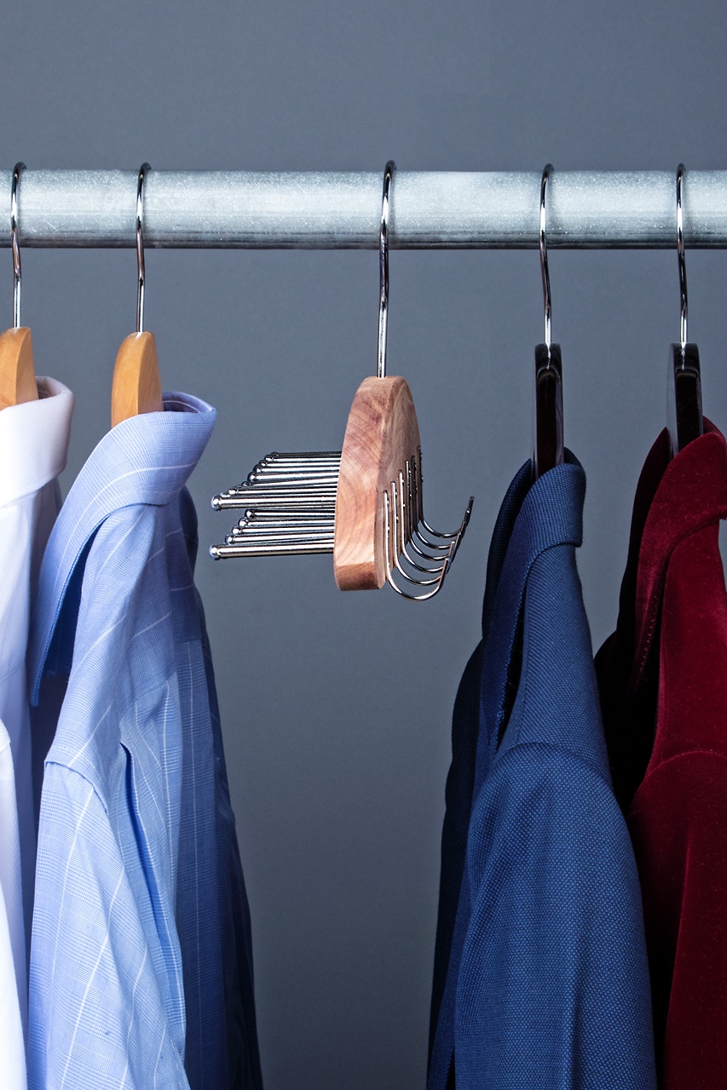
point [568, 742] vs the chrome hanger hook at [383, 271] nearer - point [568, 742]
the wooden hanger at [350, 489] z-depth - 29.0 inches
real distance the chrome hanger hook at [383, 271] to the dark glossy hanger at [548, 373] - 3.4 inches
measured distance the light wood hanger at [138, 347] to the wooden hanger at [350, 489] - 5.6 inches
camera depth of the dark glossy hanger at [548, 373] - 32.5 inches
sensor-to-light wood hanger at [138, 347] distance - 32.4 inches
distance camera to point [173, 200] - 33.2 inches
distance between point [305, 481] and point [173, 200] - 5.7 inches
